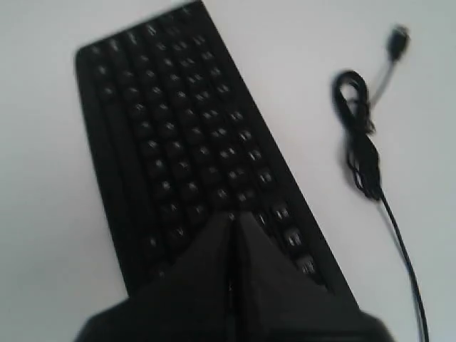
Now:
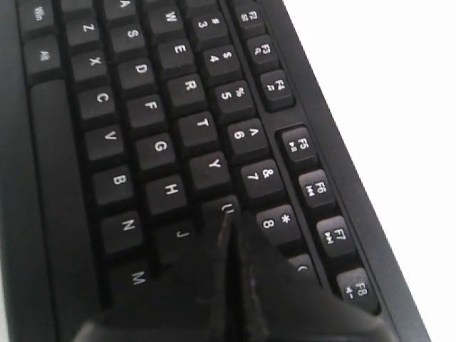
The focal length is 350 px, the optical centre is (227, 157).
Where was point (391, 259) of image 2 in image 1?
[283, 165]
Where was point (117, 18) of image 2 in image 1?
[143, 67]
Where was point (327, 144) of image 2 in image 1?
[252, 116]
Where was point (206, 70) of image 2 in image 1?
[189, 87]
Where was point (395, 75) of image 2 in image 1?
[297, 78]
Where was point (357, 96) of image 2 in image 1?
[276, 92]
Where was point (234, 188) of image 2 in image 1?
[207, 142]
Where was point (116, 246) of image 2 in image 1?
[152, 173]
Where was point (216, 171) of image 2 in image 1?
[197, 135]
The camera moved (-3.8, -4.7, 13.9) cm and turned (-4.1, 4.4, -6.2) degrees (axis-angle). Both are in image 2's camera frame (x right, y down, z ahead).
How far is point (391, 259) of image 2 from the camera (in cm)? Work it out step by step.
In image 1: (283, 165)
Lens distortion: small
Without the rotation = (283, 165) rotated by (4.1, -4.4, 6.2) degrees = (256, 145)
Parallax in x = 256 - 391 = -135 px
Pixels from centre = 256 - 227 = 29 px
Depth = (focal length · move right - pixels from centre · move ahead) / parallax = (350 · (-3.8) - 29 · 13.9) / (-135) = (-1330 - 403.1) / (-135) = -1733.1 / (-135) = 12.8 cm
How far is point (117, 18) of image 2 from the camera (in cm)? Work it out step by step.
In image 1: (143, 67)
Lens distortion: small
Without the rotation = (143, 67) rotated by (4.1, -4.4, 6.2) degrees = (124, 27)
Parallax in y = 27 - 18 = 9 px, too small to triangulate
Estimated depth ≈ 16.6 cm
